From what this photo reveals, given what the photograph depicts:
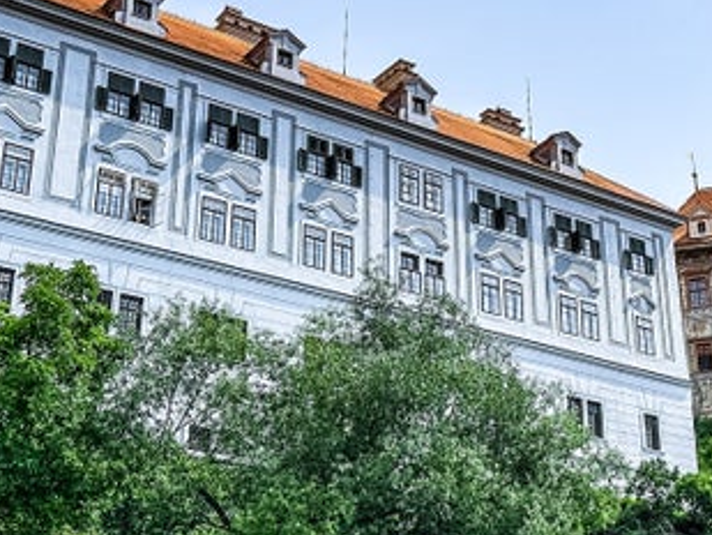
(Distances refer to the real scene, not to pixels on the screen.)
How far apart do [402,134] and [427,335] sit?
17.3 m

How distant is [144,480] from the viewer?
64.3 ft

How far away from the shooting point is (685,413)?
4097cm

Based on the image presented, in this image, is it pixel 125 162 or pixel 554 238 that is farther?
pixel 554 238

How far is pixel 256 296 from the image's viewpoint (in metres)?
33.5

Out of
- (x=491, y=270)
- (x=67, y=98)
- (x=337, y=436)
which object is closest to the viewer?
(x=337, y=436)

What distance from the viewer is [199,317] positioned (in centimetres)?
2190

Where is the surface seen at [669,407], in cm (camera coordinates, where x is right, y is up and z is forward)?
(954, -424, 4069)

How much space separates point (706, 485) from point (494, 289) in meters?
11.4

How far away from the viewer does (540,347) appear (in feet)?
125

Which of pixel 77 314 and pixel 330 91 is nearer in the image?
pixel 77 314

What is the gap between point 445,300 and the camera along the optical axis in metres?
22.2

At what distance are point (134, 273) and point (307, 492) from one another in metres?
14.2

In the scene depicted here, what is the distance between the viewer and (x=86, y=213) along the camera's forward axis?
31546mm

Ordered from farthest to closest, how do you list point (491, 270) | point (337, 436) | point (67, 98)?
1. point (491, 270)
2. point (67, 98)
3. point (337, 436)

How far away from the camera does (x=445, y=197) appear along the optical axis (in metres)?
38.2

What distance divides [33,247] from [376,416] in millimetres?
13183

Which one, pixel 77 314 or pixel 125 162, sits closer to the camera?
pixel 77 314

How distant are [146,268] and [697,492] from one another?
44.3ft

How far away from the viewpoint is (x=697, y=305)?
6193cm

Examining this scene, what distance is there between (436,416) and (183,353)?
13.7ft

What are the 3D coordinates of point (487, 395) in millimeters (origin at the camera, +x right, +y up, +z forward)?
(1965, -1897, 20076)

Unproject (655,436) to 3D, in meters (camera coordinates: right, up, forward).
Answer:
(8.91, -5.03, 39.80)
